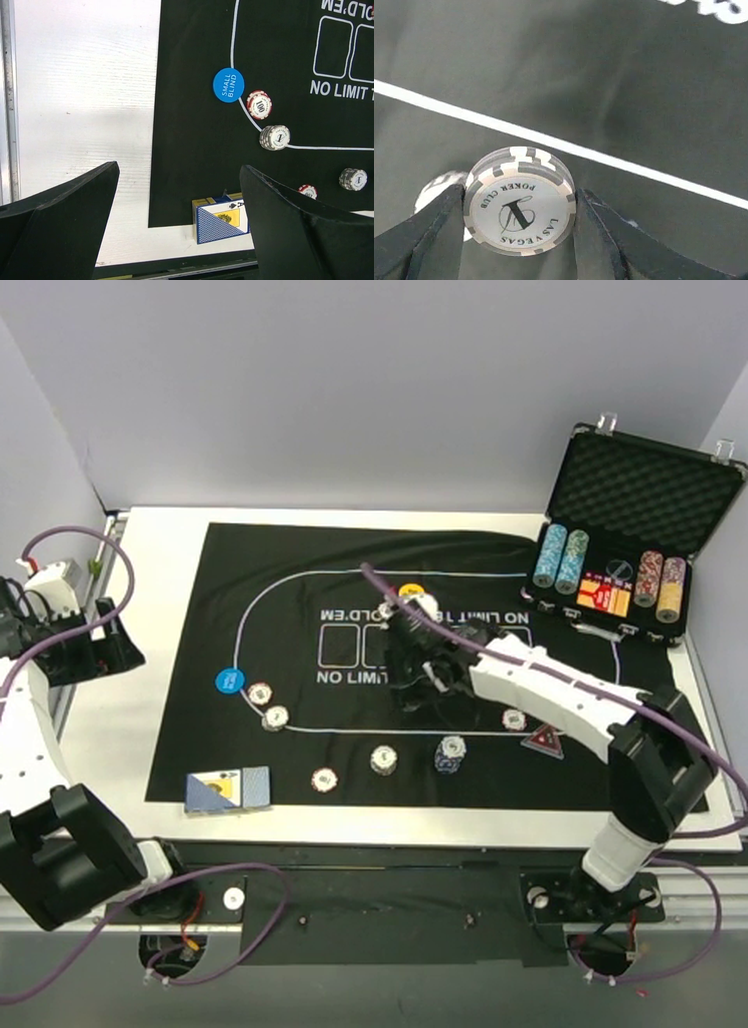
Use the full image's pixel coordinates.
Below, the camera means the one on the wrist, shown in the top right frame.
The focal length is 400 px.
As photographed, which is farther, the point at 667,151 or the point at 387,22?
the point at 667,151

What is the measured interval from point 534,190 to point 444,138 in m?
0.121

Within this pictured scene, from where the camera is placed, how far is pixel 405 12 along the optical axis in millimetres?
213

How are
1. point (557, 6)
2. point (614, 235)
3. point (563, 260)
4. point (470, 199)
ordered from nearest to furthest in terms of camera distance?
point (614, 235) → point (470, 199) → point (557, 6) → point (563, 260)

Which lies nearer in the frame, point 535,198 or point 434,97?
point 535,198

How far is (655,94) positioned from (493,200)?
12.6 centimetres

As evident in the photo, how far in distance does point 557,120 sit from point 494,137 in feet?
0.130

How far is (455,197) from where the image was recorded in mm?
125

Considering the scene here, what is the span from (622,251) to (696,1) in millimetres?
163

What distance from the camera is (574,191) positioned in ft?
0.464

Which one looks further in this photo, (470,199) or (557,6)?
(557,6)

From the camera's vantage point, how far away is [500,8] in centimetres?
21.1

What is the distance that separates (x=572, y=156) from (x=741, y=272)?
136 millimetres

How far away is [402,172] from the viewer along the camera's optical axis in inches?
9.72

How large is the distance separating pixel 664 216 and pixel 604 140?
2.50 inches

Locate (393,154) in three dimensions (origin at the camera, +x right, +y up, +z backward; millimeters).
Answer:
(-106, -9, -242)

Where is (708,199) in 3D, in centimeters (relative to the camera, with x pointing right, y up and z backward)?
(8.9, -3.7, -24.7)

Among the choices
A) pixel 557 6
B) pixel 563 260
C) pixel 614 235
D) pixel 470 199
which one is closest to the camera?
pixel 614 235

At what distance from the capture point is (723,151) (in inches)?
9.29

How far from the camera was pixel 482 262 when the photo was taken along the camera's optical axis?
26.9cm

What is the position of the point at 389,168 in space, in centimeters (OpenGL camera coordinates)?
(-11.0, -1.9, -24.6)

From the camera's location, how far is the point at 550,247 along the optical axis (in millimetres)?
149

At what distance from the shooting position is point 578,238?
0.132 metres
